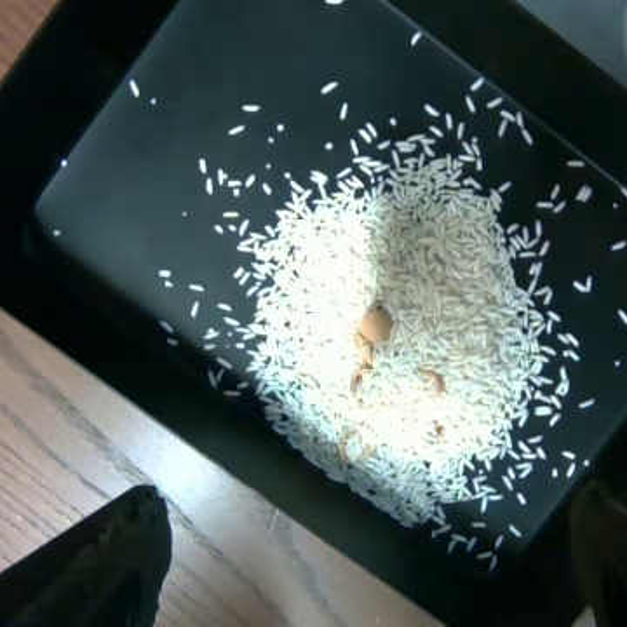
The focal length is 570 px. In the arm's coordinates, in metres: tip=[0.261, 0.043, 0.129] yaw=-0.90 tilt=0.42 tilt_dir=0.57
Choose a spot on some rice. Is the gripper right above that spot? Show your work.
Rice: pixel (397, 350)
Going straight down, the gripper lands at: (348, 385)
Error right in the picture ≈ 0.020 m
Error up in the picture ≈ 0.014 m
Picture right, in the arm's axes = (cos(yaw), sin(yaw)) = (cos(-0.90), sin(-0.90)) = (0.622, -0.783)
Picture up, in the arm's axes = (-sin(yaw), cos(yaw)) = (0.783, 0.622)
Move = error right × picture right + error up × picture up = 0.020 × (0.622, -0.783) + 0.014 × (0.783, 0.622) = (0.023, -0.007) m
Target = tip + move = (0.261, 0.043) + (0.023, -0.007) = (0.284, 0.036) m
Length of the move = √(0.023² + (-0.007)²) = 0.024 m
Lined up (within 0.02 m)? 0.024 ≥ 0.02, so no
